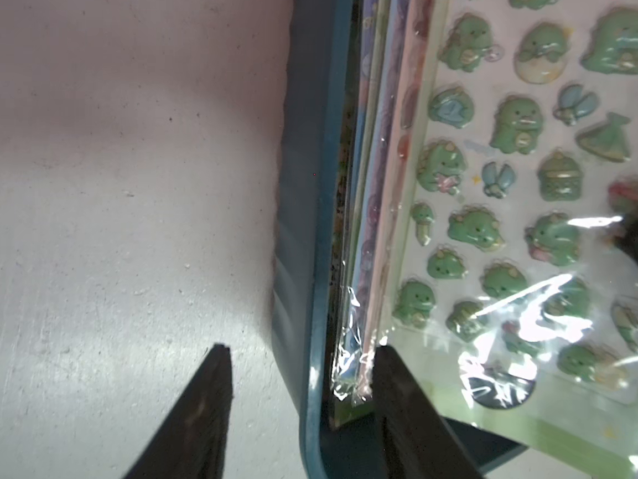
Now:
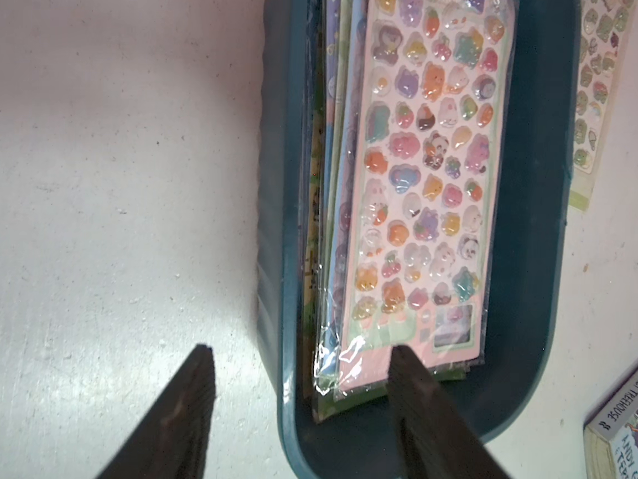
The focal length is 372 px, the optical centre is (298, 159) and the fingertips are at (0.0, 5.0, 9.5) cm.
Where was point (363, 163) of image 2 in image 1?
[396, 151]
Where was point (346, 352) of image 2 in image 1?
[367, 355]
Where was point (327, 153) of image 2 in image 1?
[357, 139]
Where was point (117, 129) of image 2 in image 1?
[125, 102]
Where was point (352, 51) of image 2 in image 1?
[391, 25]
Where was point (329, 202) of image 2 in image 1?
[357, 192]
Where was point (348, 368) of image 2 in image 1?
[368, 373]
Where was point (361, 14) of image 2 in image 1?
out of view
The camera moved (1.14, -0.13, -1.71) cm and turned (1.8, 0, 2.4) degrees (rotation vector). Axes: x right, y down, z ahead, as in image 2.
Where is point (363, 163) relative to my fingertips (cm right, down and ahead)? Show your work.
Match in image 1: (396, 151)
Lens distortion: small
With the camera's turn undone = (396, 151) rotated by (-1.8, 0, -2.4) degrees = (396, 159)
Disparity in x = 396 - 363 = 33 px
Pixels from centre = 396 - 298 = 98 px
Depth = (focal length * move right - pixels from centre * move ahead) / disparity = (372 * 1.14 - 98 * (-1.71)) / 33 = (424.08 - (-167.58)) / 33 = 591.66 / 33 = 17.9 cm
Right of the camera = (x - centre x) * depth / focal length = (363 - 298) * 17.9 / 372 = 3.1 cm
Down from the camera = (y - centre y) * depth / focal length = (163 - 159) * 17.9 / 372 = 0.2 cm
From the fingertips = (right, down, depth) - fingertips = (3.1, 0.2, 17.9) - (0.0, 5.0, 9.5) = (3.1, -4.8, 8.4) cm
If I closed now, would that point be between the fingertips? no
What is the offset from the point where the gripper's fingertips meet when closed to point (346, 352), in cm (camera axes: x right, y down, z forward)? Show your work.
Match in image 1: (367, 355)
Lens distortion: small
With the camera's turn undone = (367, 355) rotated by (-1.8, 0, -2.4) degrees = (377, 367)
Disparity in x = 377 - 346 = 31 px
Pixels from centre = 377 - 298 = 79 px
Depth = (focal length * move right - pixels from centre * move ahead) / disparity = (372 * 1.14 - 79 * (-1.71)) / 31 = (424.08 - (-135.09)) / 31 = 559.17 / 31 = 18.0 cm
Right of the camera: about 2.3 cm
Down from the camera: about 8.7 cm
From the fingertips = (right, down, depth) - fingertips = (2.3, 8.7, 18.0) - (0.0, 5.0, 9.5) = (2.3, 3.7, 8.5) cm
If I closed now, would that point be between the fingertips? no
